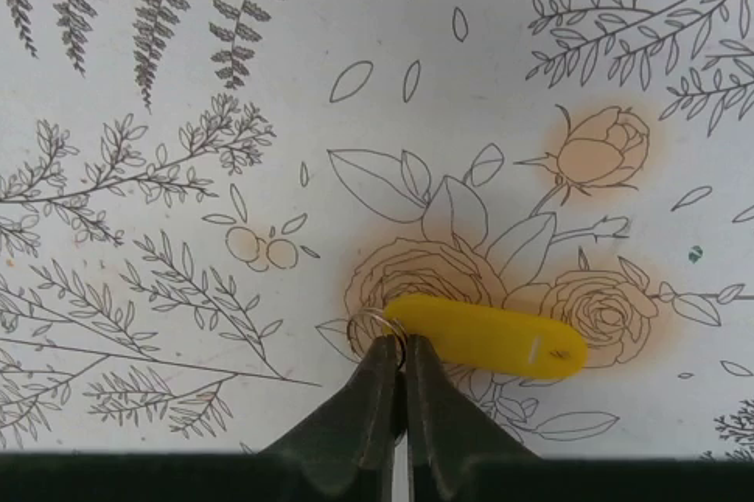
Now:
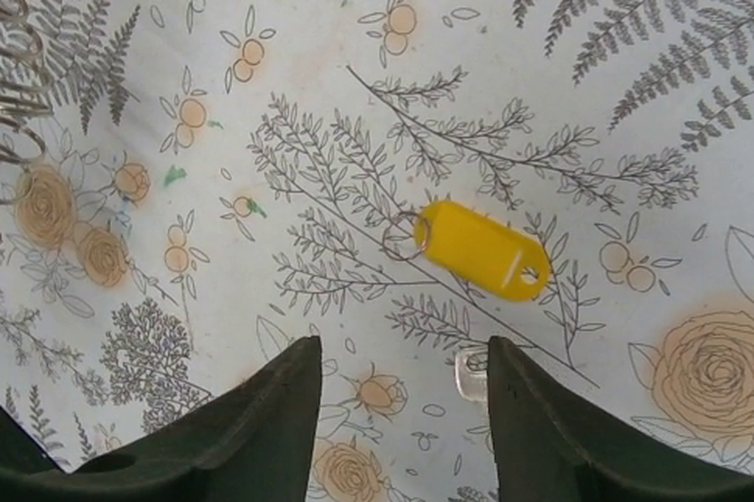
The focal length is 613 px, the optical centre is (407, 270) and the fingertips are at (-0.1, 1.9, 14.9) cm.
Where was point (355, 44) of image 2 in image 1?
out of view
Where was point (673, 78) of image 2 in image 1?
[168, 12]
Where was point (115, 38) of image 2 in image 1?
out of view
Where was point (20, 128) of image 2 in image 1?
out of view
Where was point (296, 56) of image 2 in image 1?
out of view
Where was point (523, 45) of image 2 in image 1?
[4, 57]
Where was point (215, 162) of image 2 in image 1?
out of view
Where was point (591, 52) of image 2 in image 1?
[71, 27]
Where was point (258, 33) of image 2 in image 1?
out of view
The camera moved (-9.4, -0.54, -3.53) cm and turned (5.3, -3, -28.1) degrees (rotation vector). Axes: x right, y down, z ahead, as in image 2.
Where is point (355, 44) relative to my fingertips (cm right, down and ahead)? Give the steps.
In image 1: out of view, so can't triangulate
Depth: about 21.3 cm
Right of the camera = (x - centre x) * depth / focal length = (355 - 407) * 21.3 / 613 = -1.8 cm
Down from the camera = (y - centre y) * depth / focal length = (44 - 270) * 21.3 / 613 = -7.9 cm
From the fingertips = (right, down, depth) - fingertips = (-1.8, -7.9, 21.3) - (-0.1, 1.9, 14.9) = (-1.7, -9.8, 6.4) cm
Between the fingers? no
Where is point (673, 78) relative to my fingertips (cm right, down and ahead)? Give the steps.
In image 1: (168, 12)
Lens distortion: small
Corrected for the turn = (168, 12) rotated by (-5.3, 3, 28.1) degrees = (339, 8)
Disparity in x = 339 - 673 = -334 px
Pixels from centre = 339 - 407 = -68 px
Depth = (focal length * move right - pixels from centre * move ahead) / disparity = (613 * (-9.4) - (-68) * (-3.53)) / (-334) = (-5762.2 - 240.04) / (-334) = -6002.24 / (-334) = 18.0 cm
Right of the camera = (x - centre x) * depth / focal length = (673 - 407) * 18.0 / 613 = 7.8 cm
Down from the camera = (y - centre y) * depth / focal length = (78 - 270) * 18.0 / 613 = -5.6 cm
From the fingertips = (right, down, depth) - fingertips = (7.8, -5.6, 18.0) - (-0.1, 1.9, 14.9) = (7.9, -7.5, 3.1) cm
Between the fingers? no
